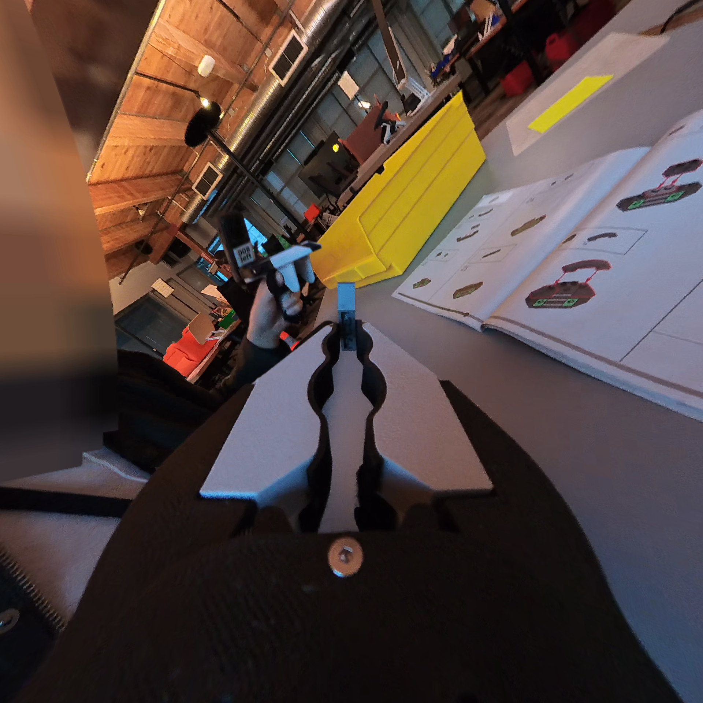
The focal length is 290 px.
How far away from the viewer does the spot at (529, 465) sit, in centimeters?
about 6.9 cm
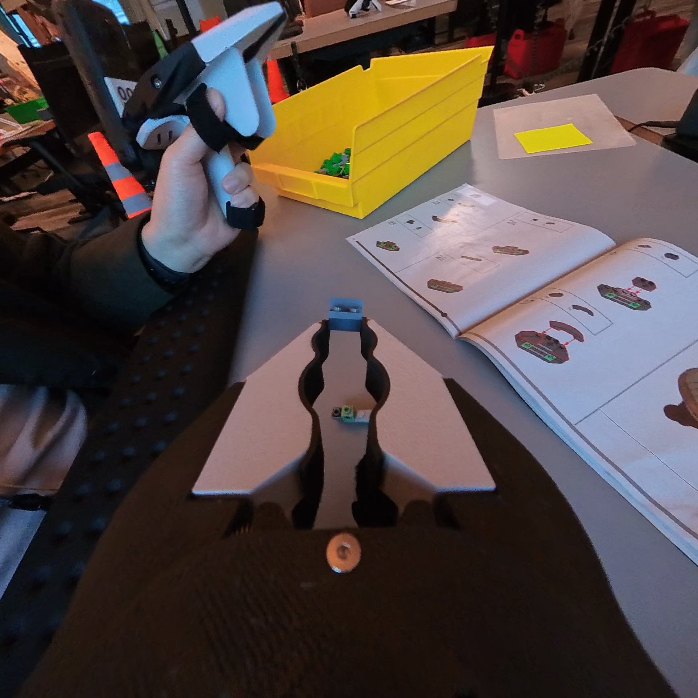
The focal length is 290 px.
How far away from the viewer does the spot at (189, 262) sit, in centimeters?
about 28.5 cm
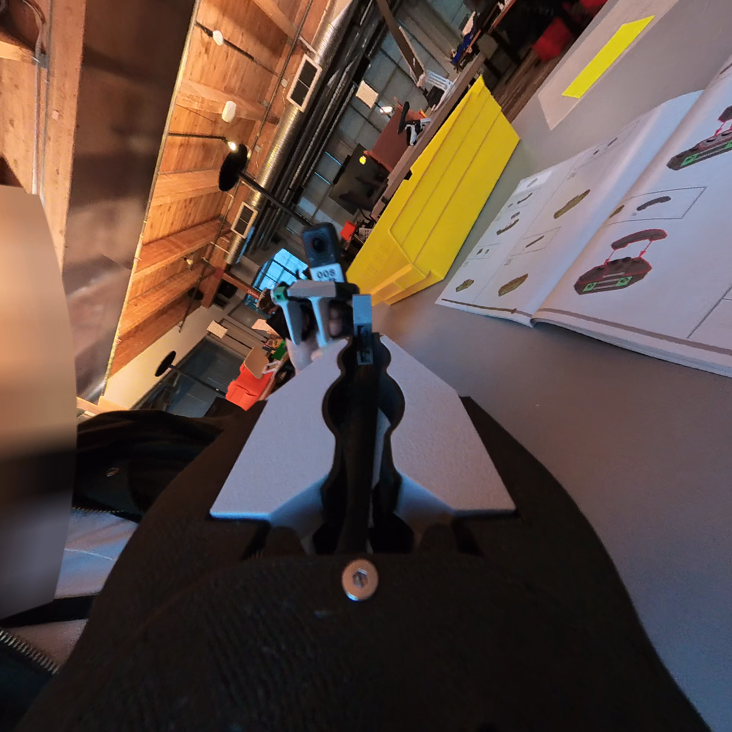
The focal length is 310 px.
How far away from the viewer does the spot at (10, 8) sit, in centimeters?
about 201.8 cm
